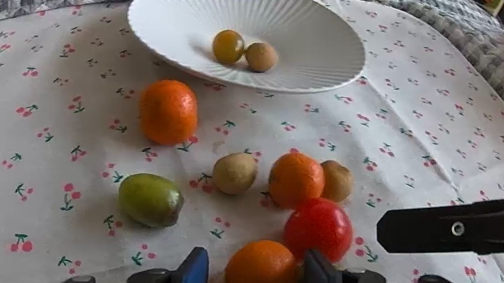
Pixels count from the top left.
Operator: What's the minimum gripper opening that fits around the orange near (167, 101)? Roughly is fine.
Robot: Measured across, the orange near (167, 101) comes to 4 cm.
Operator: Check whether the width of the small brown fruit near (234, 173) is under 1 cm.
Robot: No.
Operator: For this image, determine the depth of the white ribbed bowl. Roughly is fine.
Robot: Looking through the camera, the white ribbed bowl is about 30 cm away.
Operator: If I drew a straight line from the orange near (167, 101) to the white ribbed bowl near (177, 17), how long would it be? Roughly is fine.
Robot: Measured in 3D, the distance from the orange near (167, 101) to the white ribbed bowl near (177, 17) is 14 cm.
